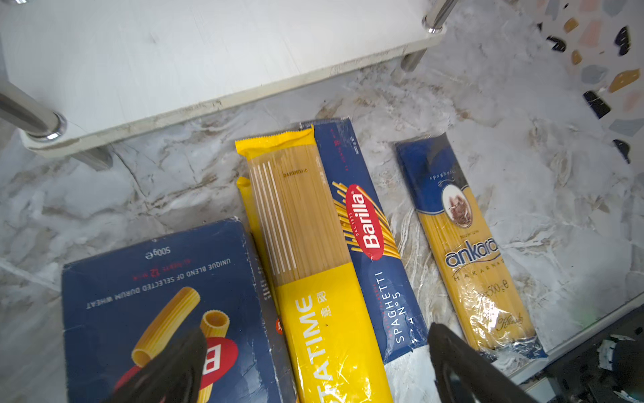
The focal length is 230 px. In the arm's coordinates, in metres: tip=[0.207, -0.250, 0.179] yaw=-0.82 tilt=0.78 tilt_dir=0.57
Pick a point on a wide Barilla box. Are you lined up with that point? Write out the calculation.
Wide Barilla box: at (184, 281)
Spot straight below the gripper: (295, 308)
Error right in the image ~ -0.091 m
Error up in the image ~ 0.022 m
Image right, in the arm's axes = (cos(yaw), sin(yaw)) = (cos(-0.82), sin(-0.82)) = (0.682, -0.731)
Image up, in the arm's axes = (-sin(yaw), cos(yaw)) = (0.731, 0.682)
Move = error right * image right + error up * image up = -0.091 * (0.682, -0.731) + 0.022 * (0.731, 0.682) = (-0.046, 0.082) m
Goal = tip + move = (0.207, -0.250) + (-0.046, 0.082) = (0.161, -0.168) m
Length of the move = sqrt((-0.046)**2 + 0.082**2) = 0.094 m
Lined up (within 0.02 m)? 0.094 >= 0.02, so no
